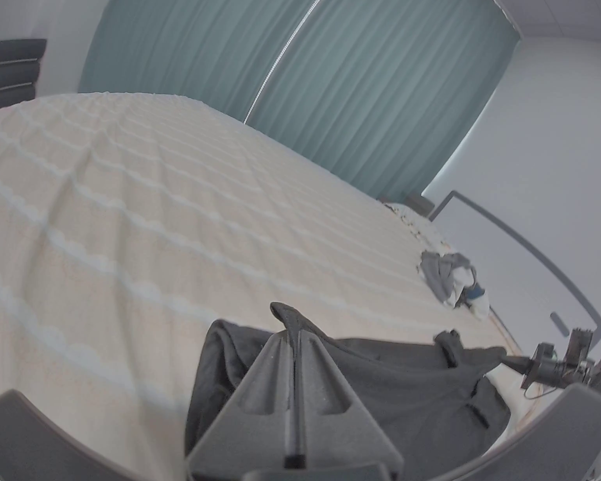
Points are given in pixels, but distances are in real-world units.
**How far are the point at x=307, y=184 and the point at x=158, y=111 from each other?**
around 0.568 metres

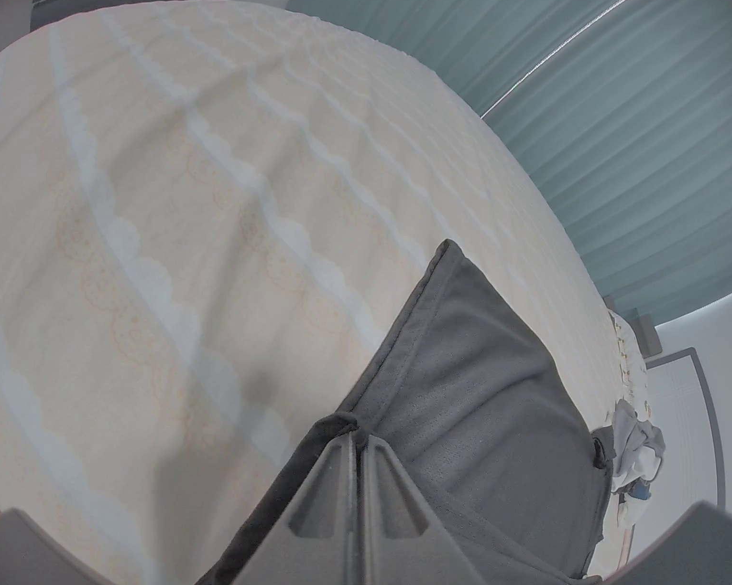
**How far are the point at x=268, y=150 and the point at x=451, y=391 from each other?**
around 0.199 metres

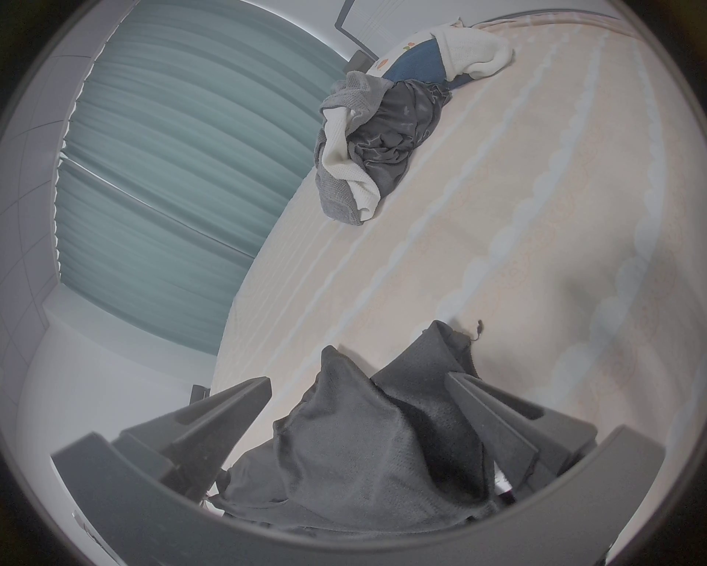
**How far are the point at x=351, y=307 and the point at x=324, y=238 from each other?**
around 0.179 metres

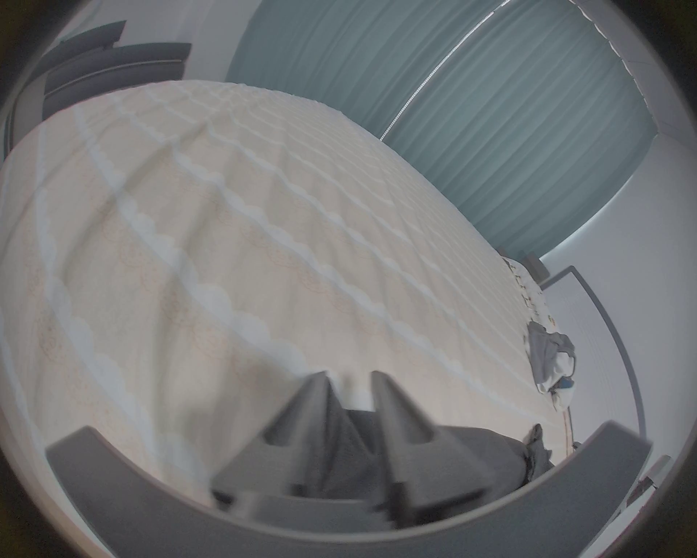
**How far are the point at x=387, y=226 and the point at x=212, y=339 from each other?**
around 0.255 metres

